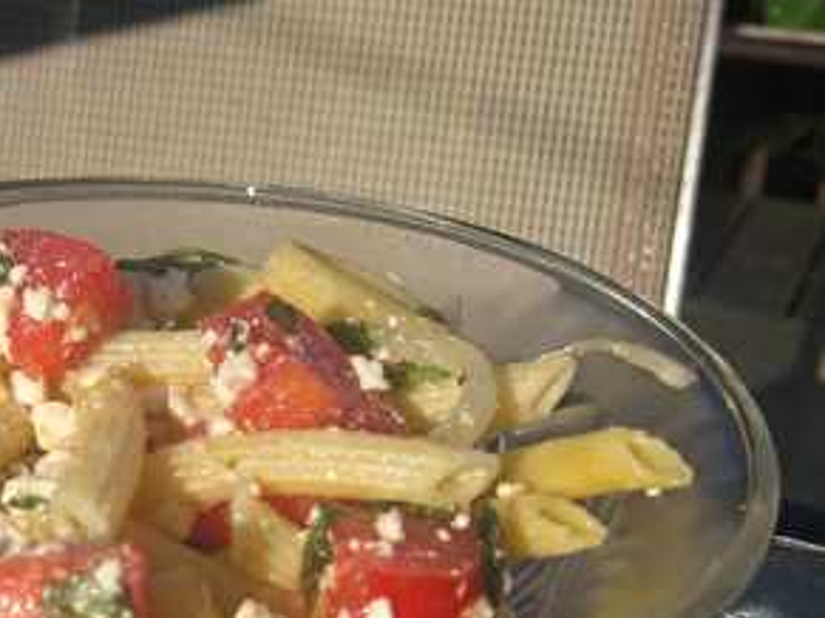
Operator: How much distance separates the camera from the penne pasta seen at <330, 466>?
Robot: It's about 37.1 cm away.
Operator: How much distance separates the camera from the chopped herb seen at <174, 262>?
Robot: It's about 43.1 cm away.
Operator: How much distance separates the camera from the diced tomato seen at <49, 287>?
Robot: It's about 39.0 cm away.
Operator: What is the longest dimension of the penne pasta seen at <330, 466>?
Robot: I'd say 4.8 cm.
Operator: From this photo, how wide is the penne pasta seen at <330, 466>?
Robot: Around 0.9 cm across.
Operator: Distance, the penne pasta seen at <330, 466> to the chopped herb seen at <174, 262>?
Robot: About 7.1 cm.
